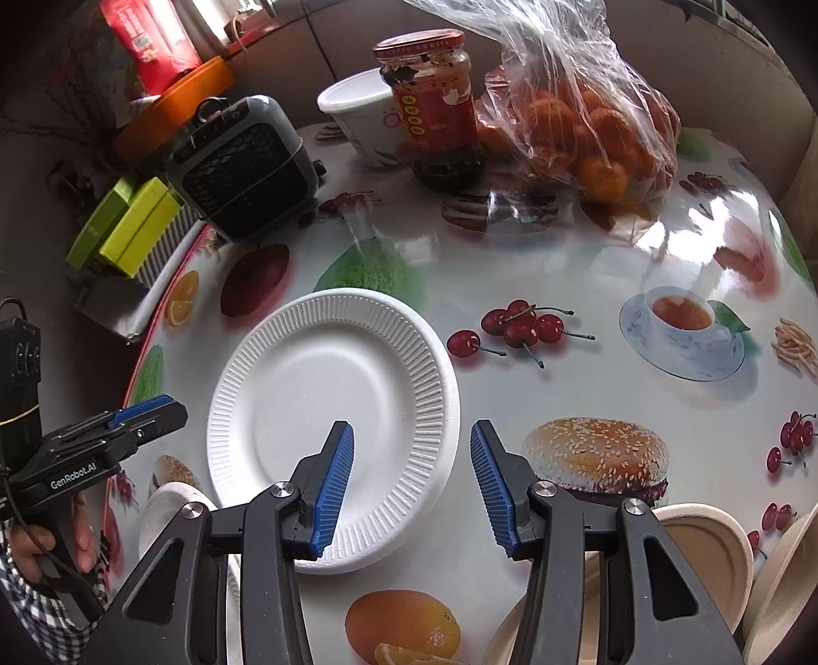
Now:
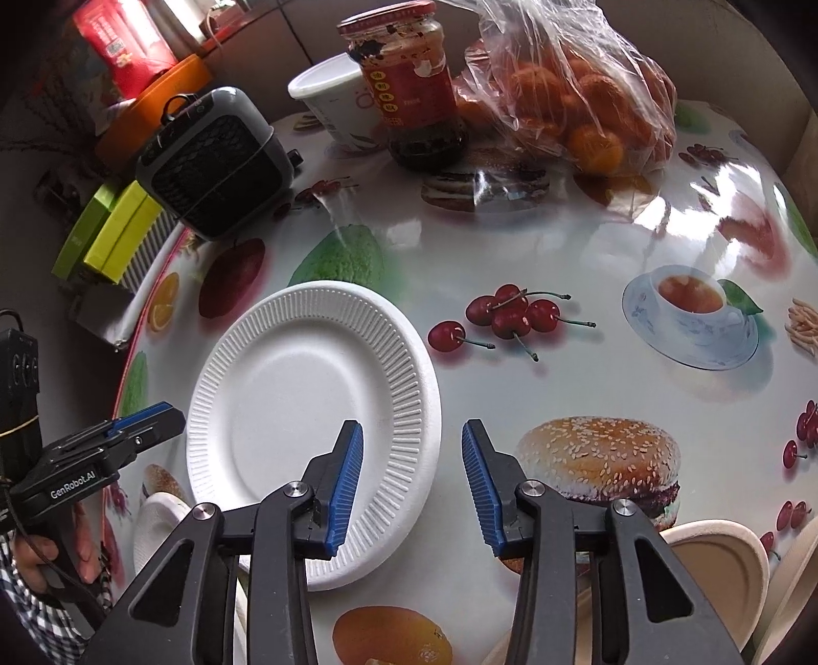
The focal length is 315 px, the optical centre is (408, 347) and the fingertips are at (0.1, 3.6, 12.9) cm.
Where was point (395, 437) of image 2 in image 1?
[417, 430]
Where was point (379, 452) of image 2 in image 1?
[401, 444]
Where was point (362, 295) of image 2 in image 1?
[388, 303]
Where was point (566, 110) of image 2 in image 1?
[577, 142]
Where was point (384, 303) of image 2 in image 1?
[409, 311]
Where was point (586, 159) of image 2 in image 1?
[593, 187]
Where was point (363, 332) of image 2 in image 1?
[389, 337]
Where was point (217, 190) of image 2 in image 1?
[245, 194]
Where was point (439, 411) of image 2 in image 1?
[459, 408]
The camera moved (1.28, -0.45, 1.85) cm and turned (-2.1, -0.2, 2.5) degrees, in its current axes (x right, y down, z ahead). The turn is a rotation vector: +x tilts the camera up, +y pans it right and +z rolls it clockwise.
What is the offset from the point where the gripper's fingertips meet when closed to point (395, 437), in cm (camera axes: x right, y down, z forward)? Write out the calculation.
In image 1: (417, 430)
Lens distortion: small
With the camera's turn undone = (417, 430) rotated by (2.1, 0.2, -2.5) degrees = (421, 417)
Parallax in x = 421 - 395 = 26 px
Pixels from centre = 421 - 408 = 13 px
Depth = (focal length · move right - pixels from centre · move ahead) / parallax = (315 · 1.28 - 13 · 1.85) / 26 = (403.2 - 24.05) / 26 = 379.15 / 26 = 14.6 cm
Right of the camera = (x - centre x) · depth / focal length = (395 - 408) · 14.6 / 315 = -0.6 cm
Down from the camera = (y - centre y) · depth / focal length = (437 - 347) · 14.6 / 315 = 4.2 cm
From the fingertips = (right, down, depth) - fingertips = (-0.6, 4.2, 14.6) - (0.1, 3.6, 12.9) = (-0.7, 0.6, 1.7) cm
Would closing now pinch that exact spot? maybe
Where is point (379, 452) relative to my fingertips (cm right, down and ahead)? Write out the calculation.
In image 1: (401, 444)
Lens distortion: small
With the camera's turn undone = (401, 444) rotated by (2.1, 0.2, -2.5) degrees = (406, 432)
Parallax in x = 406 - 379 = 27 px
Pixels from centre = 406 - 408 = -2 px
Depth = (focal length · move right - pixels from centre · move ahead) / parallax = (315 · 1.28 - (-2) · 1.85) / 27 = (403.2 - (-3.7)) / 27 = 406.9 / 27 = 15.1 cm
Right of the camera ≈ -1.5 cm
Down from the camera ≈ 5.3 cm
From the fingertips = (right, down, depth) - fingertips = (-1.5, 5.3, 15.1) - (0.1, 3.6, 12.9) = (-1.6, 1.7, 2.2) cm
Would closing now pinch that exact spot? no
